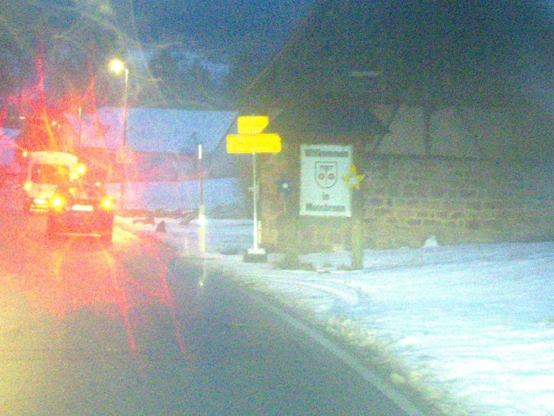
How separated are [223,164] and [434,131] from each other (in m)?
5.33

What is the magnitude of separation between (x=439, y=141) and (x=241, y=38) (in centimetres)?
547

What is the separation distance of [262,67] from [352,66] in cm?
444

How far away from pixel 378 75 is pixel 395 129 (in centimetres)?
401

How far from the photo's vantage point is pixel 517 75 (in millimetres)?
32710

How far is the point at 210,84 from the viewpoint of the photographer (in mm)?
30837

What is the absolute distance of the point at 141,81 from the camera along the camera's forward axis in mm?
30772

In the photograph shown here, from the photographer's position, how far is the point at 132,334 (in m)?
15.6

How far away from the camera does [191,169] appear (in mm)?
30953

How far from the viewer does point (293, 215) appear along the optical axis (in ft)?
102

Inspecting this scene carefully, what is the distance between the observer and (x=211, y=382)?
467 inches

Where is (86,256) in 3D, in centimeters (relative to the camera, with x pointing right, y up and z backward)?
(-484, -123, -4033)

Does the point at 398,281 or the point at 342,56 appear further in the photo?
the point at 342,56

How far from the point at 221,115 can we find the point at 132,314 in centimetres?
1329

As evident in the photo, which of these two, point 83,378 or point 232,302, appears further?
point 232,302

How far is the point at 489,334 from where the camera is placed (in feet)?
48.4

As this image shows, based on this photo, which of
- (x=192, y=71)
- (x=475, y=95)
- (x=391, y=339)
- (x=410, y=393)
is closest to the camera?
(x=410, y=393)

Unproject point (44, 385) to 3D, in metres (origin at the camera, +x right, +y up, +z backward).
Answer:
(-1.70, -1.29, -11.58)

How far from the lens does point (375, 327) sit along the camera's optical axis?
16107mm

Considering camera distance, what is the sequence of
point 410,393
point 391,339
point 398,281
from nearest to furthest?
point 410,393
point 391,339
point 398,281

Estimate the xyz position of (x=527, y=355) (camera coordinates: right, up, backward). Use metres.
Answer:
(2.06, -1.21, -13.00)

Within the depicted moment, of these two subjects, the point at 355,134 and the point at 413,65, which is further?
the point at 413,65

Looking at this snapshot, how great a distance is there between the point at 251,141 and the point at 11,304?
484 inches
